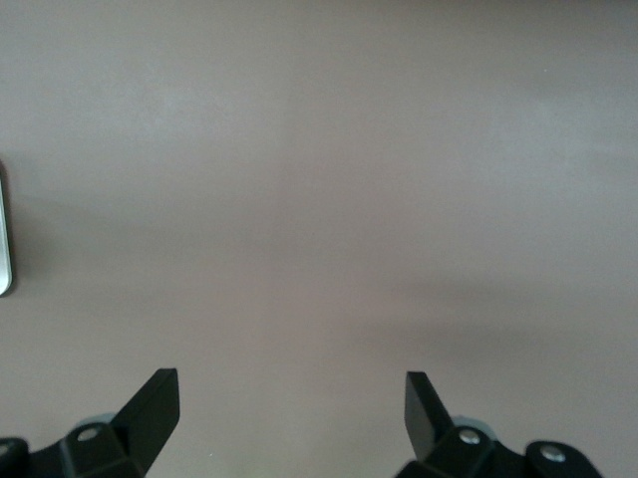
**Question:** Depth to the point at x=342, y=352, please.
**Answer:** About 60.5 centimetres from the camera.

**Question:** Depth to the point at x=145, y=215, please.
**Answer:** About 56.6 centimetres from the camera.

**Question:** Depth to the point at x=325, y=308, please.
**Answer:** About 59.2 centimetres from the camera.

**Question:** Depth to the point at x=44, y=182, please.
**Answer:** About 55.7 centimetres from the camera.

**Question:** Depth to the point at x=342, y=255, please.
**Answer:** About 57.8 centimetres from the camera.

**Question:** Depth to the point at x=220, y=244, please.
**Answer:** About 57.4 centimetres from the camera.

